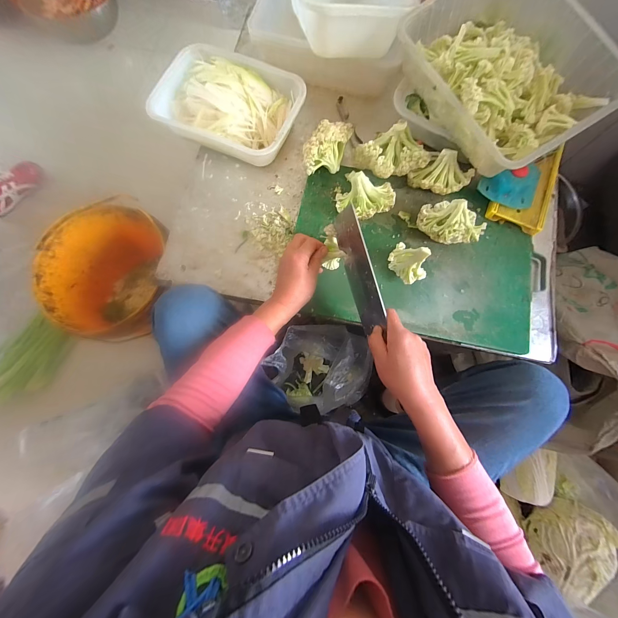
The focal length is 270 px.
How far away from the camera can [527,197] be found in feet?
1.712

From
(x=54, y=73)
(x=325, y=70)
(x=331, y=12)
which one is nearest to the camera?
(x=331, y=12)

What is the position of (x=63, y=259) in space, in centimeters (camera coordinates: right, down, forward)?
(-60.2, -12.2, 66.4)

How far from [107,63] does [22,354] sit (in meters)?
1.290

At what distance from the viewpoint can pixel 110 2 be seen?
1124 mm

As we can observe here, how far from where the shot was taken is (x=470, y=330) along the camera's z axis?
49.0 centimetres

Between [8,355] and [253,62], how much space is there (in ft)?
3.531

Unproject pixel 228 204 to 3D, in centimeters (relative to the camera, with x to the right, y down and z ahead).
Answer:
(-17.0, -22.0, 56.9)

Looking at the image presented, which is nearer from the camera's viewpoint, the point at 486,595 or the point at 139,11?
the point at 486,595

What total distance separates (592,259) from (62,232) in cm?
137.0

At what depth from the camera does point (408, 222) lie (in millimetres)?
527

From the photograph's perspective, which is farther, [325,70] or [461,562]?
[325,70]

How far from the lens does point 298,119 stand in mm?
597

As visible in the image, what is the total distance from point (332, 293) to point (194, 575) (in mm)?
410

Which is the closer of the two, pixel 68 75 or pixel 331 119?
pixel 331 119

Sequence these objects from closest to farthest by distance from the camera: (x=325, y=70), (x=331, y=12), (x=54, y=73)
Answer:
(x=331, y=12)
(x=325, y=70)
(x=54, y=73)

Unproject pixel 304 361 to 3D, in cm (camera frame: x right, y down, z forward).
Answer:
(-1.4, 16.4, 85.1)

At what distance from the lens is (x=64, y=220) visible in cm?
61.8

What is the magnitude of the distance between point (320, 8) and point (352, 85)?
7.14 inches

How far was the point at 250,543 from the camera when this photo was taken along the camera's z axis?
0.174m

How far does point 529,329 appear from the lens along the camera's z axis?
49.9 cm

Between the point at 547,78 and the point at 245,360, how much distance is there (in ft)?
2.105

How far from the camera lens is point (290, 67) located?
1.972ft
